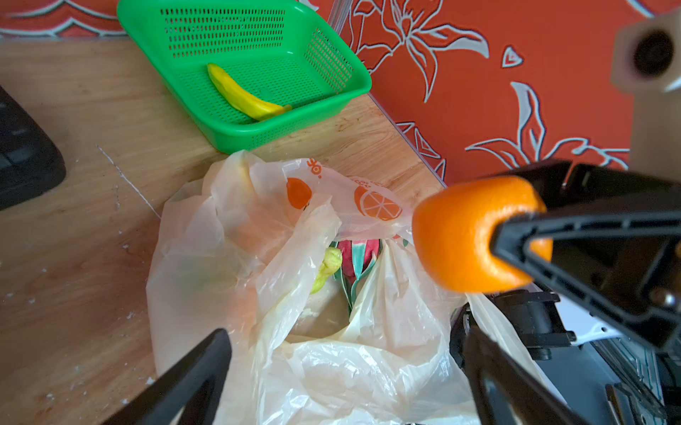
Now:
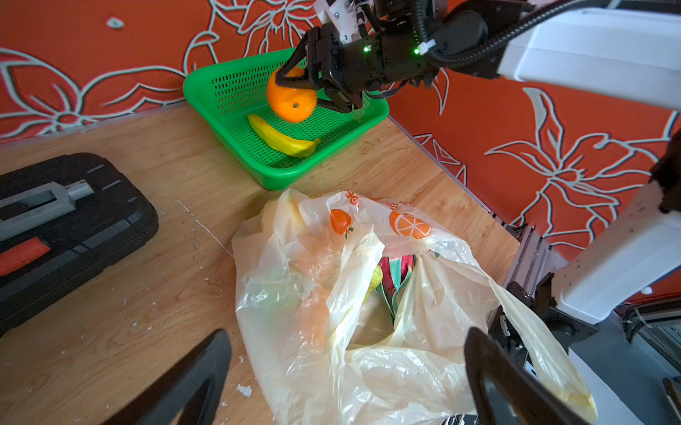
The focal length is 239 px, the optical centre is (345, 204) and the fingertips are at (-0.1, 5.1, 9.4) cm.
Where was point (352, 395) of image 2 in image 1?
[284, 399]
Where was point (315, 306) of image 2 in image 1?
[251, 288]
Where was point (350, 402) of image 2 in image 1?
[280, 407]
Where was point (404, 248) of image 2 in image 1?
[370, 231]
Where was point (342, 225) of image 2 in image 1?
[299, 197]
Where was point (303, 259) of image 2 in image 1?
[246, 231]
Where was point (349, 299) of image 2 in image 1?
[287, 280]
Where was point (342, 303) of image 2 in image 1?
[276, 285]
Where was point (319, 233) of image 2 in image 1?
[270, 204]
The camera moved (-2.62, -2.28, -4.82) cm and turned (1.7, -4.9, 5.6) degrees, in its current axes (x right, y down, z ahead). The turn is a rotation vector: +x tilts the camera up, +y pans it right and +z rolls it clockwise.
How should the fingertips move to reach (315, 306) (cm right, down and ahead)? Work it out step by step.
Match in image 1: (251, 288)
Lens distortion: small
With the camera's turn undone = (251, 288) rotated by (-1.7, 4.9, -5.6) degrees = (282, 301)
Shift in x = 282 − 315 = -33 px
Pixels from centre = 282 − 345 = -63 px
Depth = (focal length × move right − pixels from centre × move ahead) / shift = (239 × (-2.62) − (-63) × (-4.82)) / (-33) = (-626.18 − 303.66) / (-33) = -929.84 / (-33) = 28.2 cm
Right of the camera ≈ -3.6 cm
Down from the camera ≈ 11.3 cm
From the fingertips = (right, down, depth) − fingertips = (-3.6, 11.3, 28.2) − (-0.1, 5.1, 9.4) = (-3.5, 6.2, 18.8) cm
Between the fingers? no
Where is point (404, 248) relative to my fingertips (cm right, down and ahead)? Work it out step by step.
Match in image 1: (370, 231)
Lens distortion: small, but non-square pixels can throw off triangulation
Estimated depth ≈ 32.8 cm
Right of the camera ≈ 8.1 cm
Down from the camera ≈ 5.6 cm
From the fingertips = (right, down, depth) − fingertips = (8.1, 5.6, 32.8) − (-0.1, 5.1, 9.4) = (8.2, 0.5, 23.4) cm
Between the fingers? no
